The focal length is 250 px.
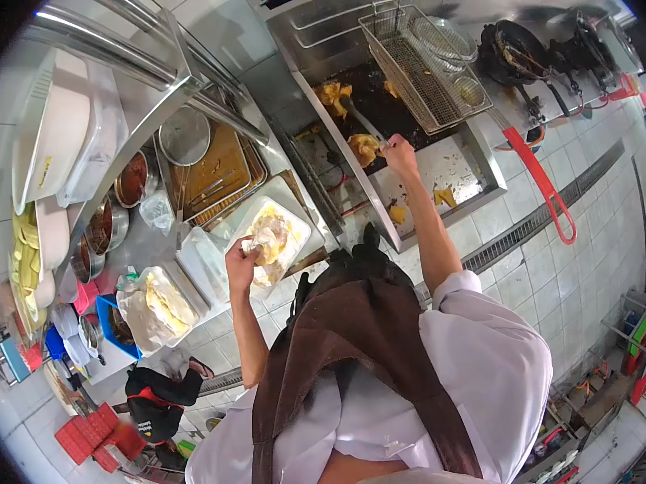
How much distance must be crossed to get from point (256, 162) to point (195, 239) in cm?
30.0

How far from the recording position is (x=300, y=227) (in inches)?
26.38

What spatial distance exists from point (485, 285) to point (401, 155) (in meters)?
1.488

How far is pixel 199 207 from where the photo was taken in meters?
0.685

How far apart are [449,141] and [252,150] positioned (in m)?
0.603

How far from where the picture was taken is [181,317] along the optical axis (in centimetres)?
65.0

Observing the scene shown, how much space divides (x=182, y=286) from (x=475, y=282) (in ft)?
2.712

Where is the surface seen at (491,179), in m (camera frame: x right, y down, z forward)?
(0.507, -0.197, 0.608)

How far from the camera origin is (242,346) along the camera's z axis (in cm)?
46.3

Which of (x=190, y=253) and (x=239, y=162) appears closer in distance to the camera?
(x=239, y=162)

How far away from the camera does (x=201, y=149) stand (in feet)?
2.121

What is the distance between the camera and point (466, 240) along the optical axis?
150.1cm

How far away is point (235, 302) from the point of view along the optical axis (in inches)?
19.04

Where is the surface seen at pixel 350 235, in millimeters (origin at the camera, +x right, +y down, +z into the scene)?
(171, -43, 1563)

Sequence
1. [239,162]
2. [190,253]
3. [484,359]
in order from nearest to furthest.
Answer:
[484,359], [239,162], [190,253]

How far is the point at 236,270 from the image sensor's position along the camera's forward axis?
498mm

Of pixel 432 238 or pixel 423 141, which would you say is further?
pixel 423 141

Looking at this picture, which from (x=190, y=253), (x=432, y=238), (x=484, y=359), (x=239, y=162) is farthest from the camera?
(x=190, y=253)

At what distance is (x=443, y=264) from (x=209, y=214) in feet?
2.124

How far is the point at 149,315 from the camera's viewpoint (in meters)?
0.657

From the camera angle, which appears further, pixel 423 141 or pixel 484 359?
pixel 423 141

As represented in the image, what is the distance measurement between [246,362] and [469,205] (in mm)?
732

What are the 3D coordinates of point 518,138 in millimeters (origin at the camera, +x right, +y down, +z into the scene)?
(335, -186, 303)
